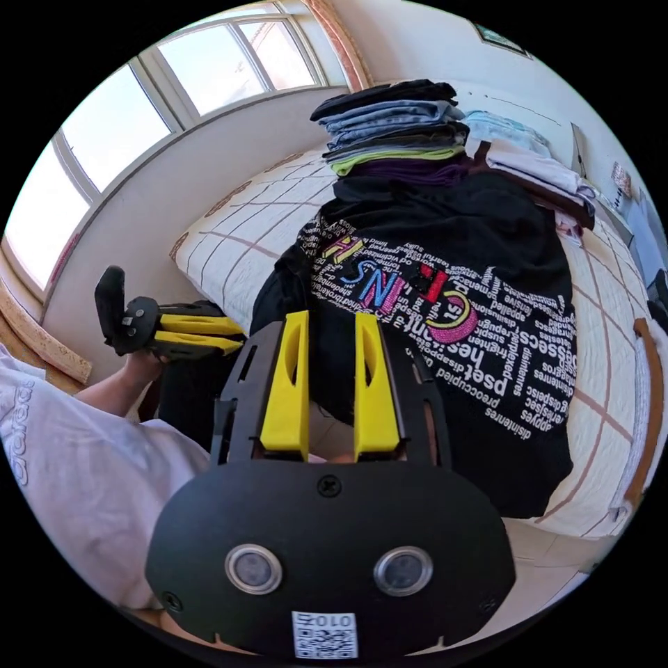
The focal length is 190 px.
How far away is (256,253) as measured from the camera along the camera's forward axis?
37.4 cm

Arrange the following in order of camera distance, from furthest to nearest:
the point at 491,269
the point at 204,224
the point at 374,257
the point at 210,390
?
1. the point at 204,224
2. the point at 210,390
3. the point at 374,257
4. the point at 491,269

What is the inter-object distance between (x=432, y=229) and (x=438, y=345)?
178 millimetres

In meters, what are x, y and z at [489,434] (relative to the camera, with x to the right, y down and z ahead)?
(0.144, 0.087, 0.135)

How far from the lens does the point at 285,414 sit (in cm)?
6.7

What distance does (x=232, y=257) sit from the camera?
0.41 metres

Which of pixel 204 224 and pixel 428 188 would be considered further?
pixel 204 224

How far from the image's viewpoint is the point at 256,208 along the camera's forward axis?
20.89 inches

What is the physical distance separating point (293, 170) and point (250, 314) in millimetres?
798

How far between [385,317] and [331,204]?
0.28 meters

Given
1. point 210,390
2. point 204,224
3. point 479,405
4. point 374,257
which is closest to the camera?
point 479,405

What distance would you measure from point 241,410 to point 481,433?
0.643 feet

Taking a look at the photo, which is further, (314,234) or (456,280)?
(314,234)

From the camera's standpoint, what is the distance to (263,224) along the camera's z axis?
1.446 ft

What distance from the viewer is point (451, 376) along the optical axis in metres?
0.17

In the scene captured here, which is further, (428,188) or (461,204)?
(428,188)

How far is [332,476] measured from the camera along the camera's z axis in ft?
0.15

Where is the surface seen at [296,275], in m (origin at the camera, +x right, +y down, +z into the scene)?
(-0.057, -0.095, 0.275)

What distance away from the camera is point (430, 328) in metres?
0.20

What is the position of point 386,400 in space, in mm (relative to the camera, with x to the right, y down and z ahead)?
(20, 23, 72)

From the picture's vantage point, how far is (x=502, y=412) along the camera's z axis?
0.442 ft

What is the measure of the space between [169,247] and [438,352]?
124.7 centimetres

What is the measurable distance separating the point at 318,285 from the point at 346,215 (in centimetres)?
16.1
